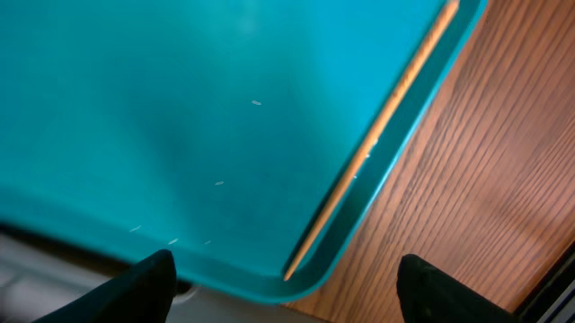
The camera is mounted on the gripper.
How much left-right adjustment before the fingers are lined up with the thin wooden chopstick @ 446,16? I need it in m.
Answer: 0.107 m right.
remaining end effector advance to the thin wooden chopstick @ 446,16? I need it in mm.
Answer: 149 mm.
